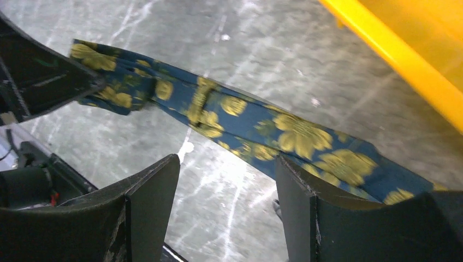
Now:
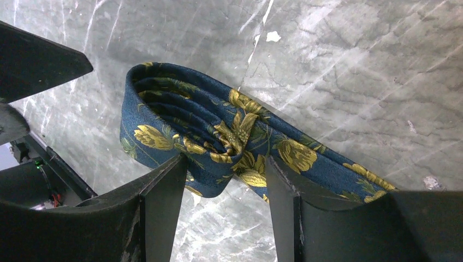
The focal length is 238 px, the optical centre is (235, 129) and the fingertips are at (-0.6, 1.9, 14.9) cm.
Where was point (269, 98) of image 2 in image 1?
[225, 72]
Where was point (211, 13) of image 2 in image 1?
[190, 30]
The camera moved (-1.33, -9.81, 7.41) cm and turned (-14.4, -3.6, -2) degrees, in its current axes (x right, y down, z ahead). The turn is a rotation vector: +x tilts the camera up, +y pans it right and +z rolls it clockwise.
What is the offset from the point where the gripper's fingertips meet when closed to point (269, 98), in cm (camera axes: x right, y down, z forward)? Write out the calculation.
Match in image 1: (225, 72)
Lens distortion: small
With the camera's turn undone = (225, 72) rotated by (14.4, 3.6, 2) degrees = (243, 3)
Shift in y = 3 - 98 = -95 px
Pixels from centre = 3 - 129 = -126 px
Depth = (focal length × move down - pixels from centre × move ahead) / shift = (238 × (-9.81) - (-126) × 7.41) / (-95) = (-2334.78 - (-933.66)) / (-95) = -1401.12 / (-95) = 14.7 cm
Right of the camera = (x - centre x) × depth / focal length = (269 - 235) × 14.7 / 238 = 2.1 cm
Down from the camera = (y - centre y) × depth / focal length = (98 - 129) × 14.7 / 238 = -1.9 cm
Offset = (right, down, depth) - fingertips = (2.1, -1.9, 14.7) - (-0.6, 1.9, 14.9) = (2.7, -3.8, -0.2) cm
If I closed now, would that point be between the fingertips? no
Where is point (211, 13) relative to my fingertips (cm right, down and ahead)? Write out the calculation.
Match in image 1: (190, 30)
Lens distortion: small
With the camera's turn undone = (190, 30) rotated by (14.4, 3.6, 2) degrees = (205, -50)
Shift in y = -50 - 13 = -63 px
Pixels from centre = -50 - 129 = -179 px
Depth = (focal length × move down - pixels from centre × move ahead) / shift = (238 × (-9.81) - (-179) × 7.41) / (-63) = (-2334.78 - (-1326.39)) / (-63) = -1008.39 / (-63) = 16.0 cm
Right of the camera ≈ -1.7 cm
Down from the camera ≈ -7.9 cm
Offset = (right, down, depth) - fingertips = (-1.7, -7.9, 16.0) - (-0.6, 1.9, 14.9) = (-1.1, -9.8, 1.1) cm
If I closed now, would that point be between the fingertips? no
